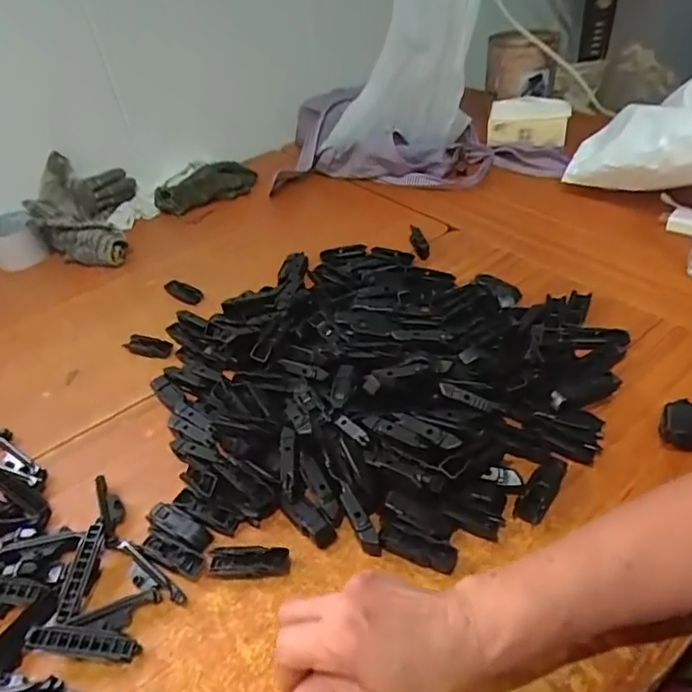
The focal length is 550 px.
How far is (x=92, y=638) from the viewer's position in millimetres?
403

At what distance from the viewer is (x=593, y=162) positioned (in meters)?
0.750

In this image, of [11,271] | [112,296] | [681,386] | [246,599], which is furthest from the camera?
[11,271]

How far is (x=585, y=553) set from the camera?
0.337m

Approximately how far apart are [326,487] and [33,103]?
0.864 metres

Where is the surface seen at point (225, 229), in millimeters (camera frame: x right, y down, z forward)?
(-212, -206, 963)

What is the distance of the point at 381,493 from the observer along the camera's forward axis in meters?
0.458

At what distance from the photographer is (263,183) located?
1022mm

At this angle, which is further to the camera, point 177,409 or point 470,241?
point 470,241

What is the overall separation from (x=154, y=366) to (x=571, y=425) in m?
0.454

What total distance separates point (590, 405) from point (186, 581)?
38.9 centimetres

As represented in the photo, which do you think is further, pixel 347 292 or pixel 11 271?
pixel 11 271

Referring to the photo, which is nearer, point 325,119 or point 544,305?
point 544,305

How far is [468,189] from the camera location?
900 millimetres

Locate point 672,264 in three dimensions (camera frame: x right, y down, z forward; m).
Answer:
(0.389, -0.097, 0.654)

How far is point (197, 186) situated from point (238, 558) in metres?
0.678

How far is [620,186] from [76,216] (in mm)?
846

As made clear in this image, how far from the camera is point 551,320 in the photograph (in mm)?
608

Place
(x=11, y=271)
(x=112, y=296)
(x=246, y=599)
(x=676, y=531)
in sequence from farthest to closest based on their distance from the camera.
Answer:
(x=11, y=271)
(x=112, y=296)
(x=246, y=599)
(x=676, y=531)

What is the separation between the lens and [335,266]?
29.49 inches

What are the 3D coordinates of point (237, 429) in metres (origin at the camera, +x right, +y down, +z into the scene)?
(-0.102, 0.078, 0.516)

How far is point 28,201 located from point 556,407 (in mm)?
812

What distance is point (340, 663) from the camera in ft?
1.033
